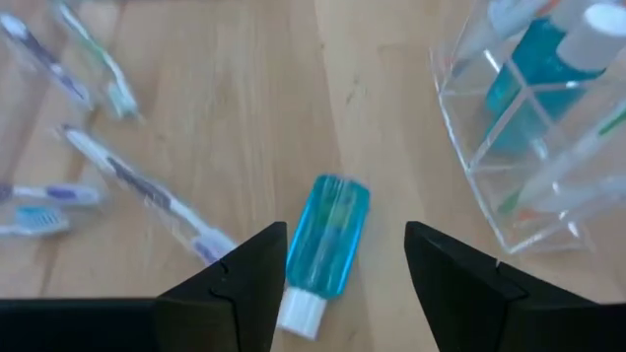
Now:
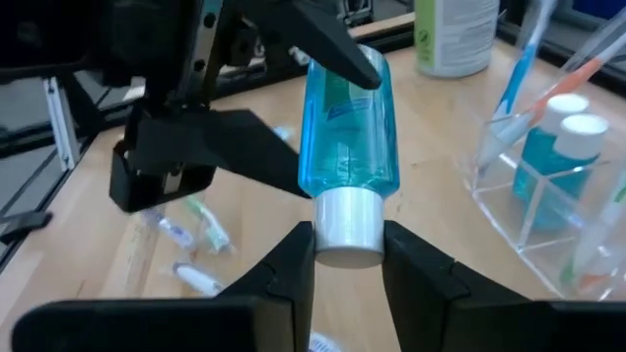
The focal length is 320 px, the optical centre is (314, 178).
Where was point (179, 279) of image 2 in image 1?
[69, 144]
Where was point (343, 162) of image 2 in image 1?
moved
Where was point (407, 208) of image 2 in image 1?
[359, 101]
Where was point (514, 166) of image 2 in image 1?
[497, 68]
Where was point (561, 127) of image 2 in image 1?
[581, 20]
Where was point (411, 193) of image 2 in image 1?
[368, 80]
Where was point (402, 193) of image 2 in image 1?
[357, 80]
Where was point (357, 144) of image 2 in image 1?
moved
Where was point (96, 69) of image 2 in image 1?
moved
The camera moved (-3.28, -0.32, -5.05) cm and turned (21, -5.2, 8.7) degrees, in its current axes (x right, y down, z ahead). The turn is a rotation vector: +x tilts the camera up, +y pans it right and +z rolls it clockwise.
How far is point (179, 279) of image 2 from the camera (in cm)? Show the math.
Same point in image 1: (69, 144)
Lens distortion: small
Corrected for the turn = (69, 144) rotated by (-21, 5.2, -8.7) degrees = (108, 297)
Shift in x = 108 − 179 = -71 px
Pixels from centre = 108 − 314 = -206 px
Depth = (focal length × move right − pixels from centre × move ahead) / shift = (320 × (-3.28) − (-206) × (-5.05)) / (-71) = (-1049.6 − 1040.3) / (-71) = -2089.9 / (-71) = 29.4 cm
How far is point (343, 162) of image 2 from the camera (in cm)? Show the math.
Same point in image 1: it moved, so can't triangulate
Depth by eye ≈ 10.4 cm
